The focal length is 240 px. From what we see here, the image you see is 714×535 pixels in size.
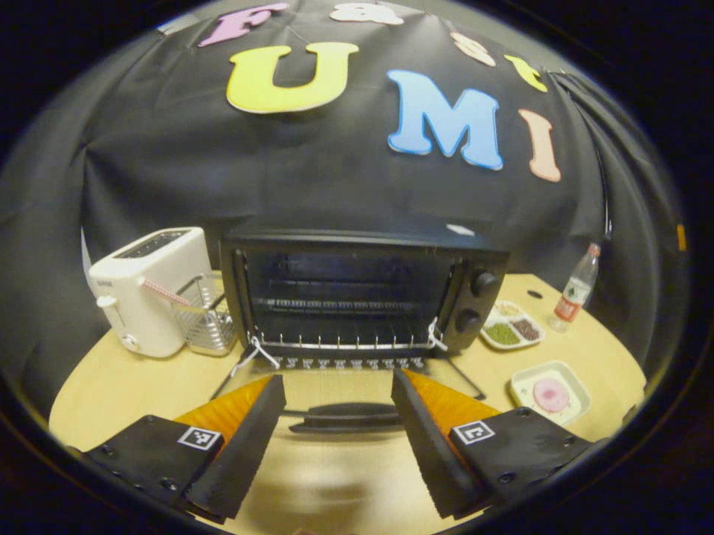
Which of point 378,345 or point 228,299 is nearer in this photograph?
point 228,299

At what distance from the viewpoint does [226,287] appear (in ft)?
0.785

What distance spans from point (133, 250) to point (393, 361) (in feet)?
1.480

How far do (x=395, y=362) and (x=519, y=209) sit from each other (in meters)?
0.658

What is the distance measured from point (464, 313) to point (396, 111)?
522 mm

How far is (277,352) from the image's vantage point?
284 mm

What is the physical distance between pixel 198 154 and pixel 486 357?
2.460 ft

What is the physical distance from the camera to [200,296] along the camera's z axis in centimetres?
34.0

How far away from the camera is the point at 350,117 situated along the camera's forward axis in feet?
1.457

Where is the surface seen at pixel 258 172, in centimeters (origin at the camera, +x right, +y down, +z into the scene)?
(-21.8, -24.9, 46.8)

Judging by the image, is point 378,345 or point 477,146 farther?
point 477,146

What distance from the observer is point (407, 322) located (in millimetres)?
375

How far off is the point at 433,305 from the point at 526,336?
9.17 inches

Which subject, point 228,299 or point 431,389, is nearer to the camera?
point 431,389

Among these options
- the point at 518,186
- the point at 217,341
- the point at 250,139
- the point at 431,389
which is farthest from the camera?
the point at 518,186

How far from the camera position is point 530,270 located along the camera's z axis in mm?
722

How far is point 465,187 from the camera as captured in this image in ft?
1.840

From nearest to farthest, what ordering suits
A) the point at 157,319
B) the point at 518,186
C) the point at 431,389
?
the point at 431,389
the point at 157,319
the point at 518,186

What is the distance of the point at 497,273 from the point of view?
26.2 centimetres

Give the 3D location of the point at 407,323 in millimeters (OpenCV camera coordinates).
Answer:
(84, 102, 370)

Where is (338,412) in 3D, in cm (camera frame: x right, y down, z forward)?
(-1.5, 17.9, 21.3)

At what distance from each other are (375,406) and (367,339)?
0.117 m

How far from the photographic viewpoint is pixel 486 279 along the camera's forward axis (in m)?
0.257
